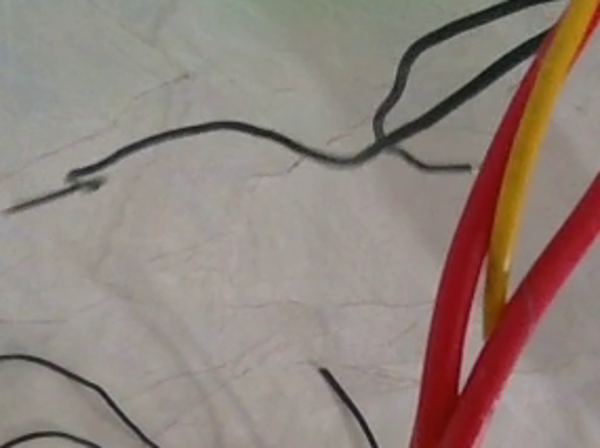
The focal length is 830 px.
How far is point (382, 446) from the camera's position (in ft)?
1.050

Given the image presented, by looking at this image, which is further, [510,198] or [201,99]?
[201,99]

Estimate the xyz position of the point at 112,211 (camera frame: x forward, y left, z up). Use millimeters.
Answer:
(294, 64, 4)

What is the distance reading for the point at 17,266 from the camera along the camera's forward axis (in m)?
0.274

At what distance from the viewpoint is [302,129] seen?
34.4 centimetres

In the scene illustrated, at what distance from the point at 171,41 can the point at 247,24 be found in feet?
0.116

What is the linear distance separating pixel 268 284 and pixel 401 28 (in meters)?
0.146

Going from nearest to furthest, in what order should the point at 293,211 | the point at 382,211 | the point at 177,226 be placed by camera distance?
1. the point at 177,226
2. the point at 293,211
3. the point at 382,211

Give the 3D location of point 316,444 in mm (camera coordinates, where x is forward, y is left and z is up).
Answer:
(307, -7, -83)

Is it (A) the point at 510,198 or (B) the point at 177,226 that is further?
(B) the point at 177,226

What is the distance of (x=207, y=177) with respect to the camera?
0.316 metres

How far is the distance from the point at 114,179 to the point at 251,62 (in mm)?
79

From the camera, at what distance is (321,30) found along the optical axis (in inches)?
14.26

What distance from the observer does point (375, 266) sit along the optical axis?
1.126 feet

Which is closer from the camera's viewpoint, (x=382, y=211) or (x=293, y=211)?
(x=293, y=211)

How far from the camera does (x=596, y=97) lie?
1.466 ft

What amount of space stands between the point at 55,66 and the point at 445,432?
0.848 feet

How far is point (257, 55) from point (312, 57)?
26 mm

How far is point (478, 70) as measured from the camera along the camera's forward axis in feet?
1.329

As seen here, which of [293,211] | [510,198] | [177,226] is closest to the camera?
[510,198]

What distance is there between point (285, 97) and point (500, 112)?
0.120 metres

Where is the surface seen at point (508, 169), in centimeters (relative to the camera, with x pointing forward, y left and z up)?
(8.2, -2.1, 0.5)

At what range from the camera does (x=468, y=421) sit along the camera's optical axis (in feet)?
0.232
